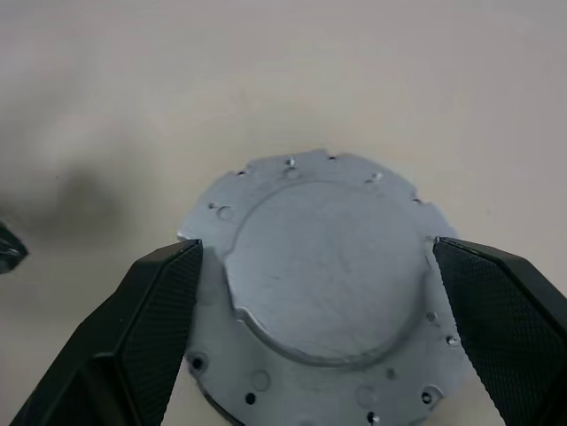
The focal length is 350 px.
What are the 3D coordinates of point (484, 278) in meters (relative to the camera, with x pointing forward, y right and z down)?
(0.076, 0.045, 0.014)

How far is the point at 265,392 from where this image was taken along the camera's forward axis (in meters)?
0.081

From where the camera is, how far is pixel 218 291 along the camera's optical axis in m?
0.095

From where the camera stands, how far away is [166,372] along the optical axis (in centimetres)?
6.9

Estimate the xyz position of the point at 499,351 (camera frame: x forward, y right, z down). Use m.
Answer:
(0.069, 0.044, 0.027)

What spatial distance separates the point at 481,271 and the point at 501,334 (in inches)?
0.54

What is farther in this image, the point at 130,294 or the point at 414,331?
the point at 414,331

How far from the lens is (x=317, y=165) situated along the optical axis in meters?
0.116

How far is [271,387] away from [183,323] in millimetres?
25

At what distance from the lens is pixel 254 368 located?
0.084 m

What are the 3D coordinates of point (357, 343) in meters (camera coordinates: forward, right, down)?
(0.087, 0.020, 0.033)

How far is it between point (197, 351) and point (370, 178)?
0.240ft

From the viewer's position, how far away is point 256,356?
3.39 inches

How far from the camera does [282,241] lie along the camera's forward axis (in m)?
0.101

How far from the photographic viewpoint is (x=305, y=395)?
81mm

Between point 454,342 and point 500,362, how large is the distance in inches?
0.90

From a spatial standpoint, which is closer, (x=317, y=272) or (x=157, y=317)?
(x=157, y=317)

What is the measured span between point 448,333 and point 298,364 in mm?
41

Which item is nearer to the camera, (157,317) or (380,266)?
(157,317)

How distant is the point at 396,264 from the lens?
0.098m

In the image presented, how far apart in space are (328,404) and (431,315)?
0.036m
